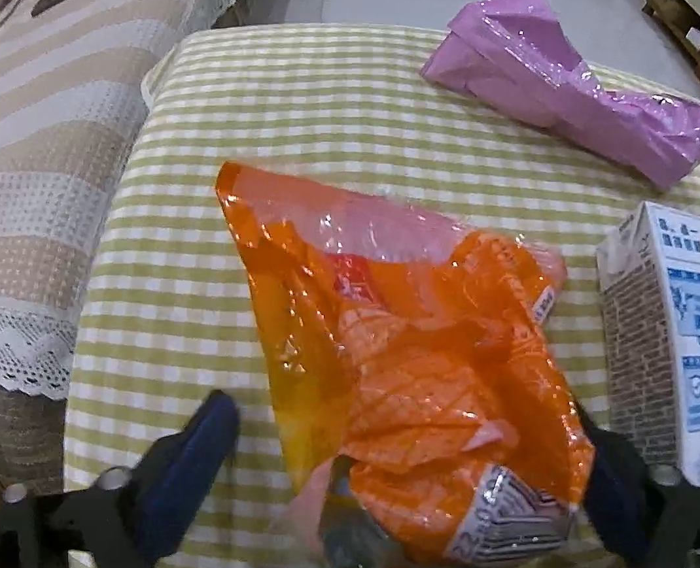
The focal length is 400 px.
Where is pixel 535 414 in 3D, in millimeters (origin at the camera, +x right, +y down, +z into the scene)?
(36, 26, 70)

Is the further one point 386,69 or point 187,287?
point 386,69

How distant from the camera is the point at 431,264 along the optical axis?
3.84 inches

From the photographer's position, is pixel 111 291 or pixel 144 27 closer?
pixel 111 291

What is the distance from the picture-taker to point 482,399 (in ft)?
0.233

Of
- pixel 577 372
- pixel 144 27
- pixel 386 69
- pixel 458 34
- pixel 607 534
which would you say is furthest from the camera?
pixel 144 27

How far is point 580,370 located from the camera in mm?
119

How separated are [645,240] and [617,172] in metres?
0.071

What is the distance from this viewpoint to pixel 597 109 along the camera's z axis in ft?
0.431

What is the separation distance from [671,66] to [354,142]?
1567 mm

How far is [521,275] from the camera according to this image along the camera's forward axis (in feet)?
0.367

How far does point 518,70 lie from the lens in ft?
0.454

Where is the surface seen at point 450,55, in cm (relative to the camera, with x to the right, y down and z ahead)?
(4.2, -10.2, 15.5)

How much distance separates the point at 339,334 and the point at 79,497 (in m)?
0.066

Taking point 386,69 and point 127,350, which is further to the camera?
point 386,69

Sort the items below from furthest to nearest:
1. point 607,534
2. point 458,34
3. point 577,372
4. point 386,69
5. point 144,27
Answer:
point 144,27
point 386,69
point 458,34
point 577,372
point 607,534

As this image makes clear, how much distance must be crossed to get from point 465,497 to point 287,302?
0.178 ft

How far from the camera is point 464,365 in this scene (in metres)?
0.076

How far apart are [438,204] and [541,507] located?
110 mm

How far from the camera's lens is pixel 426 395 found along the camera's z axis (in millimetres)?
70

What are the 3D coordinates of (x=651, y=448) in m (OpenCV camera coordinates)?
(0.088, 0.050, 0.087)

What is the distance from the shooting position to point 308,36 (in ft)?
0.616

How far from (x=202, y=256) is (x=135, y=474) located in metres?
0.082
